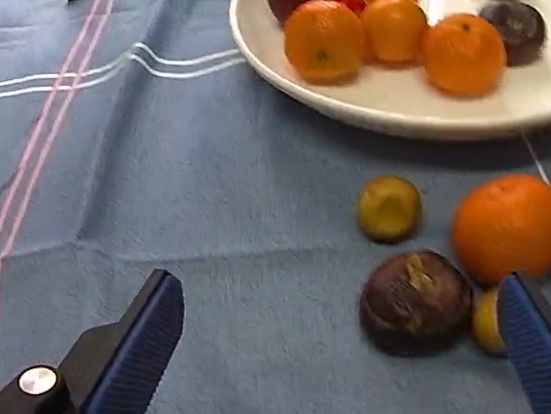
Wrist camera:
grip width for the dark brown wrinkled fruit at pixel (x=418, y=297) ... 4.0 cm
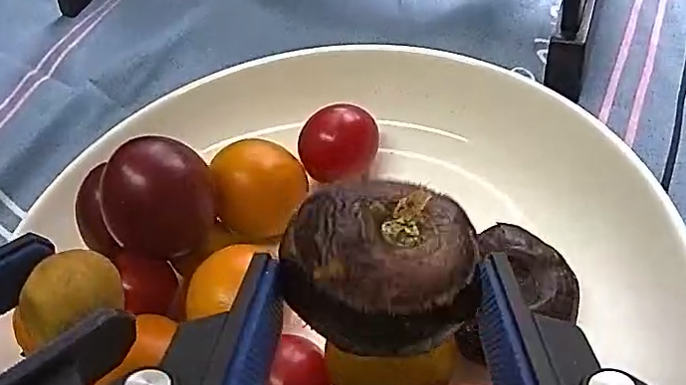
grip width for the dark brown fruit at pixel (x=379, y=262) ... 4.0 cm
